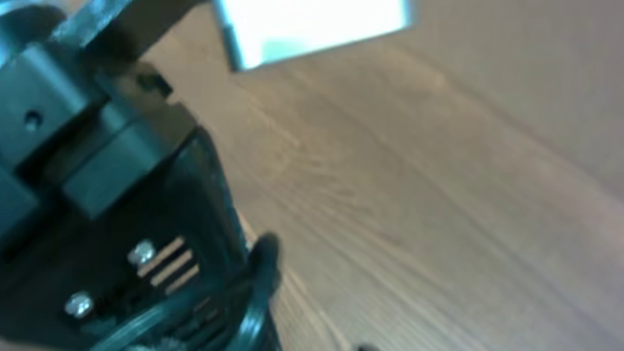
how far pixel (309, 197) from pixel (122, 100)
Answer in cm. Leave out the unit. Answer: 47.2
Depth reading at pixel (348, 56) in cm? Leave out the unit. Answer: 72.5
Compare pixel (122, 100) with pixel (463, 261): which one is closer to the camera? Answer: pixel (122, 100)
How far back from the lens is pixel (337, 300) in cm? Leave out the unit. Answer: 46.7
